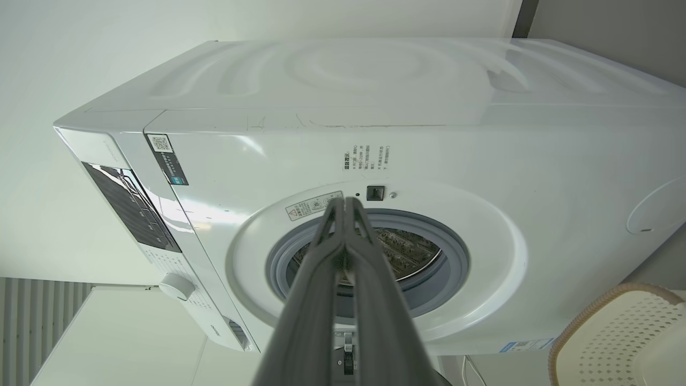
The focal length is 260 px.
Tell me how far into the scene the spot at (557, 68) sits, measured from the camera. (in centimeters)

44.5 cm

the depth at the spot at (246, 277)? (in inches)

17.6 in

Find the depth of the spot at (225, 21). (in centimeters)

70.5 cm

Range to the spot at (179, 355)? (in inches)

43.5 in

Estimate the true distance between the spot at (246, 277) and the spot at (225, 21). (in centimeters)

67.6 cm

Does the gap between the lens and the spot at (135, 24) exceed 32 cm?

Yep

